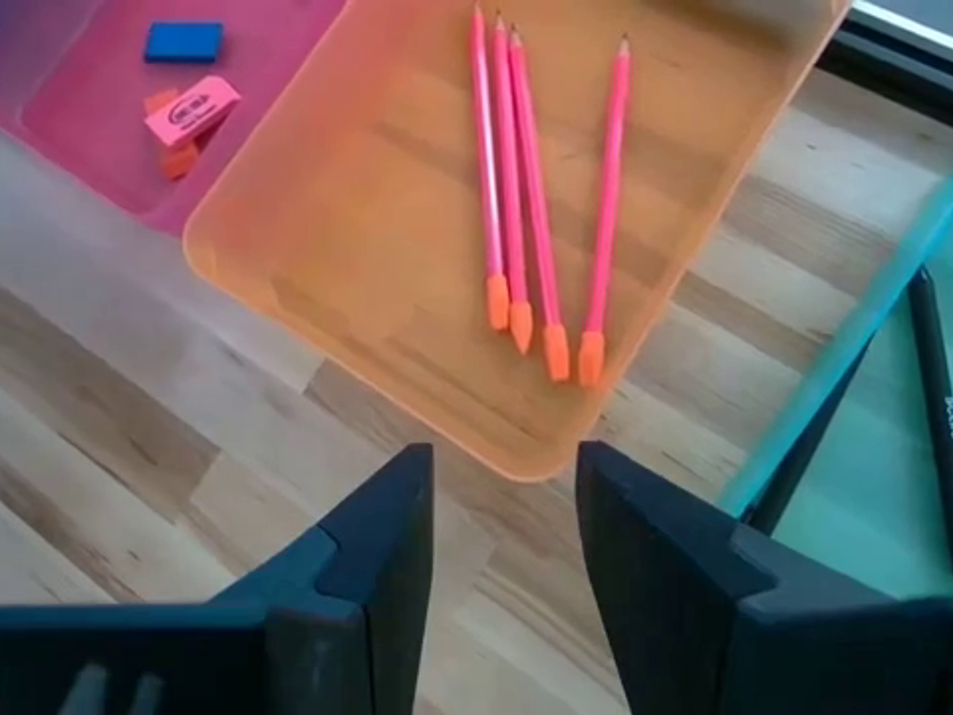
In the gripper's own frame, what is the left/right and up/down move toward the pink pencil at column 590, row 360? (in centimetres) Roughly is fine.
5 centimetres right and 5 centimetres down.
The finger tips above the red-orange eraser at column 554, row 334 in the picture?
No.
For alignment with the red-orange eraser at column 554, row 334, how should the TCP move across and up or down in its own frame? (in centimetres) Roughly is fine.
4 centimetres right and 4 centimetres down.
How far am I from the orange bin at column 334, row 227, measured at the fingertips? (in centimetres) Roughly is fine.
About 26 centimetres.
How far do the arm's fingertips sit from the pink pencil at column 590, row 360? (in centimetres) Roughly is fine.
About 20 centimetres.
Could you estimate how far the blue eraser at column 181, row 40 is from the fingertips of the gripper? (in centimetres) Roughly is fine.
About 36 centimetres.
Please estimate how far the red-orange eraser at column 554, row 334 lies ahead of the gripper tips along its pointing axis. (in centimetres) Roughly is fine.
About 19 centimetres.
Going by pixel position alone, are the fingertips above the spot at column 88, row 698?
Yes.
